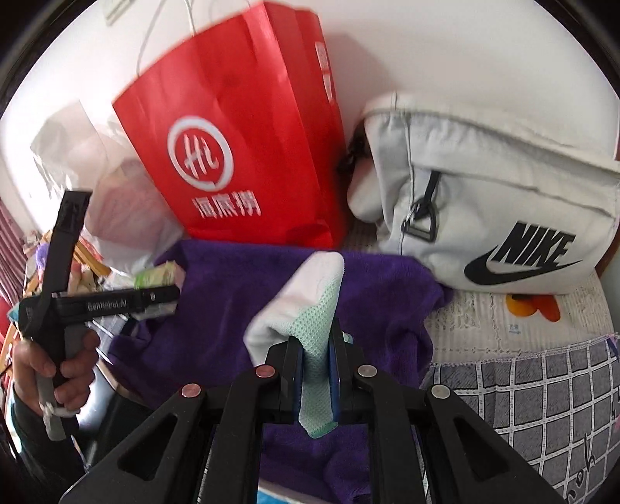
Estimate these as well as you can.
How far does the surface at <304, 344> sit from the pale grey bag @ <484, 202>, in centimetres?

16.7

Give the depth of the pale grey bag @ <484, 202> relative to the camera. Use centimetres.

14.8

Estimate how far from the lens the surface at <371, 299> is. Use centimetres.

21.4

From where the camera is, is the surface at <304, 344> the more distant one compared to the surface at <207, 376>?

Nope.

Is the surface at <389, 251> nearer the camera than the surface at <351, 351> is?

Nope.

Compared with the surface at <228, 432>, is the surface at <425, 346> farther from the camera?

Yep.

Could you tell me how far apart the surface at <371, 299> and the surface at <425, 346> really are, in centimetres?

6.8

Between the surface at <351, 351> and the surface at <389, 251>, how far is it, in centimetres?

15.3

